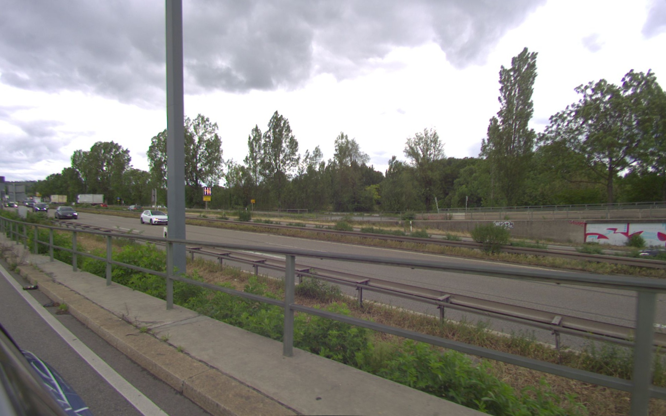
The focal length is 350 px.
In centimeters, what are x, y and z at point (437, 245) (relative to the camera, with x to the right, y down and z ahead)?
(616, 212, 1947)

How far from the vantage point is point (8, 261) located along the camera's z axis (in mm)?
10874

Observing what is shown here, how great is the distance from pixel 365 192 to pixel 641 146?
39484 mm

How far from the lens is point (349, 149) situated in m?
59.1

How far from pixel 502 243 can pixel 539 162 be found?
25286mm

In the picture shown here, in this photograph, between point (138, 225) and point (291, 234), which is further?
point (138, 225)

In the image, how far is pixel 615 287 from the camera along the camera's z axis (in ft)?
40.1

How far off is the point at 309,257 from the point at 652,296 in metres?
12.9

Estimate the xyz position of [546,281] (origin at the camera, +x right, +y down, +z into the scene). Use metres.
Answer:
(8.11, 2.70, 12.83)

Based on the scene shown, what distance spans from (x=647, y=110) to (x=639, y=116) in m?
1.59

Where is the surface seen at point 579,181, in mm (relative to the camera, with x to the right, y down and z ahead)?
(25615, -2485, 35175)

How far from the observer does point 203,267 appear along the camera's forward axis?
1258 cm

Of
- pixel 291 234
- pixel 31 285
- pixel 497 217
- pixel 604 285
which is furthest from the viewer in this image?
pixel 497 217

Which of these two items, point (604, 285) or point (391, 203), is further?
point (391, 203)

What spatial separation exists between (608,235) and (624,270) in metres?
14.7

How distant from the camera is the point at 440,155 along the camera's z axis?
159 feet

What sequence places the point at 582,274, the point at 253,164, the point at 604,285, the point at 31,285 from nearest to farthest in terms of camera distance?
the point at 31,285 < the point at 604,285 < the point at 582,274 < the point at 253,164

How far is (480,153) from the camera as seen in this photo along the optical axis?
163 feet

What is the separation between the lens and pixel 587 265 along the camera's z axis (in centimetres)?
1477

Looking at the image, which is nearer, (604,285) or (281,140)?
(604,285)

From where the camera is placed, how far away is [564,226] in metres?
27.7

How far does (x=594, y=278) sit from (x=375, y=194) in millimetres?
48641

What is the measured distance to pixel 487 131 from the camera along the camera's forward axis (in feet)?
161
